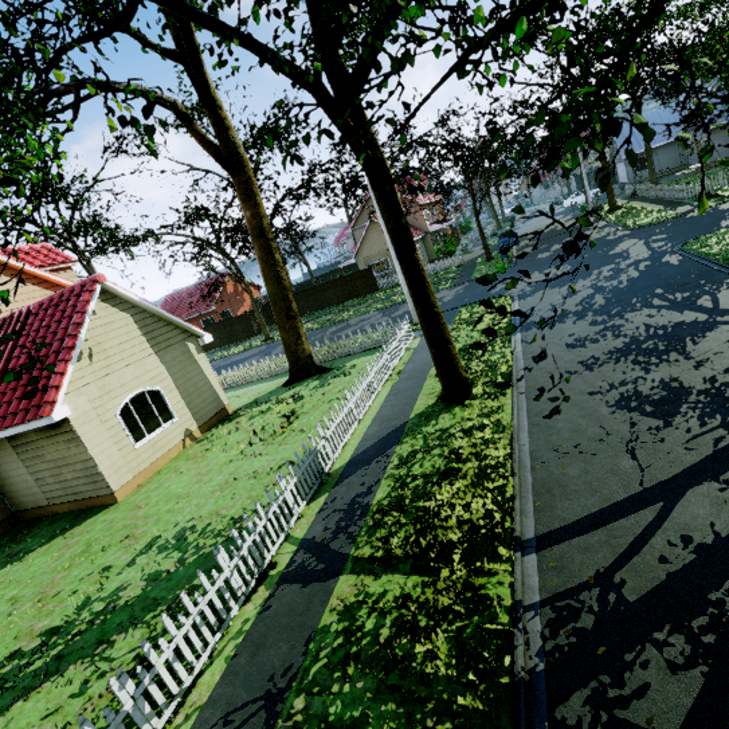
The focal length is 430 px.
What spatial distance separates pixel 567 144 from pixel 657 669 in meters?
5.09

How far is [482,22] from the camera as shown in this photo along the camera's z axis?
6480mm

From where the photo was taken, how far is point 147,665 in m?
6.78

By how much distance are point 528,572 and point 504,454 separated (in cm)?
302

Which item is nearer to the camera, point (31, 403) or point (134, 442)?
point (31, 403)

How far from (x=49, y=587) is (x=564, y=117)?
1336cm

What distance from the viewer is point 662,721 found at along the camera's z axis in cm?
387

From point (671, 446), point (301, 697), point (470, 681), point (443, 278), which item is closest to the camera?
point (470, 681)

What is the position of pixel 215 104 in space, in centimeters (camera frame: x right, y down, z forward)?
(-574, -1013, 1684)

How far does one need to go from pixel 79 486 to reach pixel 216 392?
227 inches

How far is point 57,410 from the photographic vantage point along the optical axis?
40.9ft

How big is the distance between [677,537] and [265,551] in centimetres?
657

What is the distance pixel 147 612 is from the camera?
803 centimetres

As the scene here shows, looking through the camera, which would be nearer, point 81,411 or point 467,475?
point 467,475

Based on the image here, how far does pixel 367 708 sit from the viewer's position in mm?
5006

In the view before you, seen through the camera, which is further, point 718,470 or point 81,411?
point 81,411

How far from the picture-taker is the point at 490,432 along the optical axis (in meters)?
9.63

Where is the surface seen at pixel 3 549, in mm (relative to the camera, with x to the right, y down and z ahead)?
(-10804, 5556, 13670)

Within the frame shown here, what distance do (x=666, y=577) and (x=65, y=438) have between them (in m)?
14.9

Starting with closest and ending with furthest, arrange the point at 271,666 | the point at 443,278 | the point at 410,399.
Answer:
the point at 271,666 < the point at 410,399 < the point at 443,278

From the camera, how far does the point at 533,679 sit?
15.3ft

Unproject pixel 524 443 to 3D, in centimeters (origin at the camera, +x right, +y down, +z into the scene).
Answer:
(334, 165, 880)

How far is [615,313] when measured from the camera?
1348 centimetres
